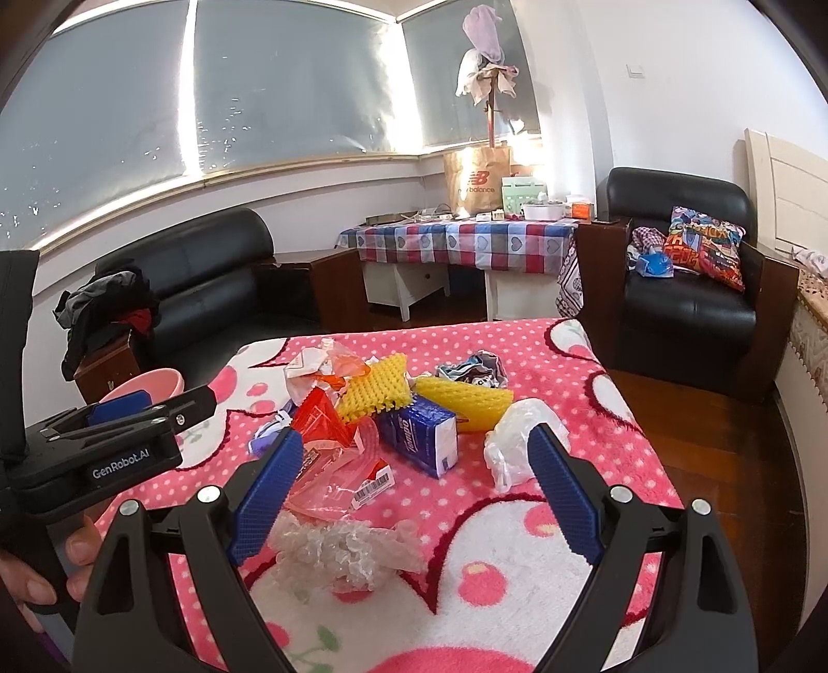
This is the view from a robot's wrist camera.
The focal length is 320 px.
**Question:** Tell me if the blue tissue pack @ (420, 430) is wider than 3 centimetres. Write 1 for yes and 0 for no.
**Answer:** 1

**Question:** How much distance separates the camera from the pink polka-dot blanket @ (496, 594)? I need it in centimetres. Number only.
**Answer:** 13.8

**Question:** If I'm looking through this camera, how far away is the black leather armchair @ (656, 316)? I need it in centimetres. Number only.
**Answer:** 82.1

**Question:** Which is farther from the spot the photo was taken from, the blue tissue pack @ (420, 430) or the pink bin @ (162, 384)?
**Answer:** pink bin

